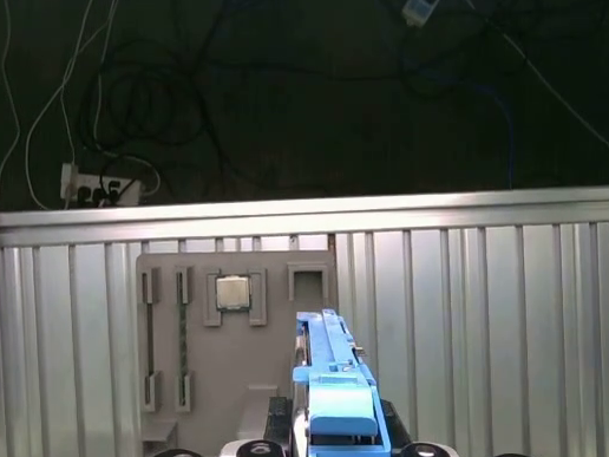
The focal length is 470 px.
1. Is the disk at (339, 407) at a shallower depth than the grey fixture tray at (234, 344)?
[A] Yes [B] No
[A] Yes
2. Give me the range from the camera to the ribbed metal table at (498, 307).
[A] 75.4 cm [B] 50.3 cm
[B] 50.3 cm
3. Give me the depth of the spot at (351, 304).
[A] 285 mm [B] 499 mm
[B] 499 mm
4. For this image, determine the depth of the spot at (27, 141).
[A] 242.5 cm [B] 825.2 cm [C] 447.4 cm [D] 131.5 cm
[D] 131.5 cm
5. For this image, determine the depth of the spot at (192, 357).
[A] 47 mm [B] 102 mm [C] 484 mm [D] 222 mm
[C] 484 mm
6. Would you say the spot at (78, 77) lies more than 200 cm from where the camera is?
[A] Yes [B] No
[B] No
